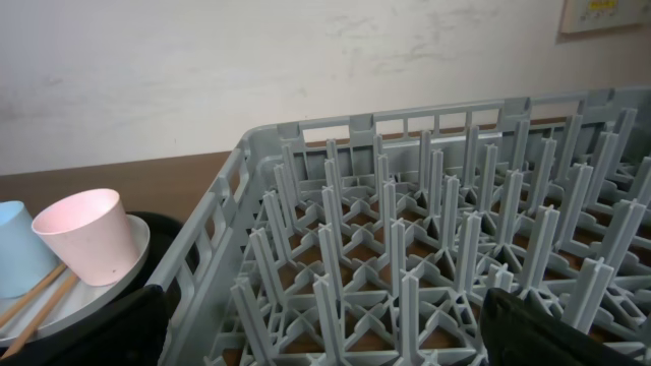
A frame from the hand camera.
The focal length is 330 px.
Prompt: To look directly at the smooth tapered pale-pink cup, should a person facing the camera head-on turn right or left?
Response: right

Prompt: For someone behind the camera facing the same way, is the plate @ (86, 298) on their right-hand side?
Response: no

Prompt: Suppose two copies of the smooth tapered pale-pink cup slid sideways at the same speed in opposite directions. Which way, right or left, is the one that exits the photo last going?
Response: right

